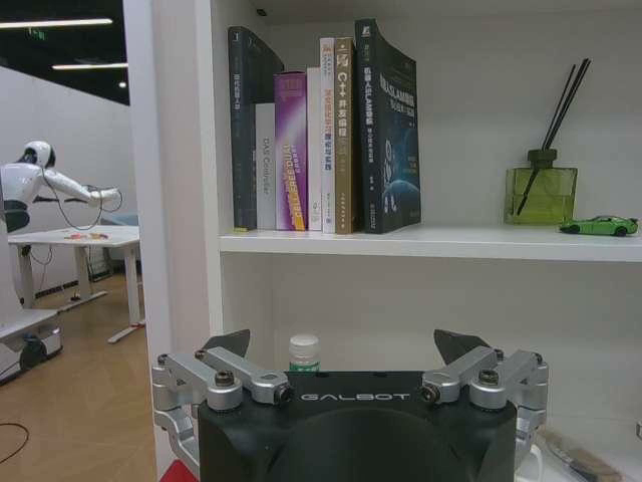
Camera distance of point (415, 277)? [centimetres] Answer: 68.6 cm.
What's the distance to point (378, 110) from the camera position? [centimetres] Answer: 47.9 cm.
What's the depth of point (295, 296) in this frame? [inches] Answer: 28.4 in.
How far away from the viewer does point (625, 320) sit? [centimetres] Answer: 65.4 cm.
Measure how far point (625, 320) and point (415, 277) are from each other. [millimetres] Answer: 353 mm.
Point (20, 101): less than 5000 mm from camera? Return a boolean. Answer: True
